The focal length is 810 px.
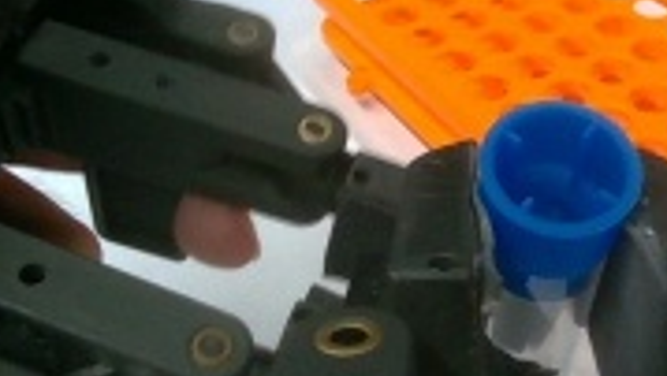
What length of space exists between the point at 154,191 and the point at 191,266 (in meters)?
0.195

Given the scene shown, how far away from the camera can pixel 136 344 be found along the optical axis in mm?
102

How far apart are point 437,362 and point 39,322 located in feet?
0.184

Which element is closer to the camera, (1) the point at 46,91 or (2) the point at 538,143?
(2) the point at 538,143

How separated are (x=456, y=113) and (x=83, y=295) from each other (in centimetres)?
22.5

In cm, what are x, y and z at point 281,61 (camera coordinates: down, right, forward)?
(-6.7, -2.6, 43.4)

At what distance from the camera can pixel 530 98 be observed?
0.314m

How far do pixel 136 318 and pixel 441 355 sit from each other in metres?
0.050

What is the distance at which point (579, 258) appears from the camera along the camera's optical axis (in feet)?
0.241

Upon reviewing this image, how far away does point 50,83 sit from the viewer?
127 mm

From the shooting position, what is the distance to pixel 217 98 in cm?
12.8

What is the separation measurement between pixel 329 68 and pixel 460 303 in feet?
1.197

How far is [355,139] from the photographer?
1.242ft

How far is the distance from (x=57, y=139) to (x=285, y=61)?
0.995 ft

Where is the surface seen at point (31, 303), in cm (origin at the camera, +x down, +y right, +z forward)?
(1.4, -3.5, 10.3)

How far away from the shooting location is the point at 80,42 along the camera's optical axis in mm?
129

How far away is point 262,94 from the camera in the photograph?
0.423 feet

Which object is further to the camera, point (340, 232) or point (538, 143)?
point (340, 232)

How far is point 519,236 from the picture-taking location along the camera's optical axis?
7.3cm

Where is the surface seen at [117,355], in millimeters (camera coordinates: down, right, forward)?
(20, -25, 101)
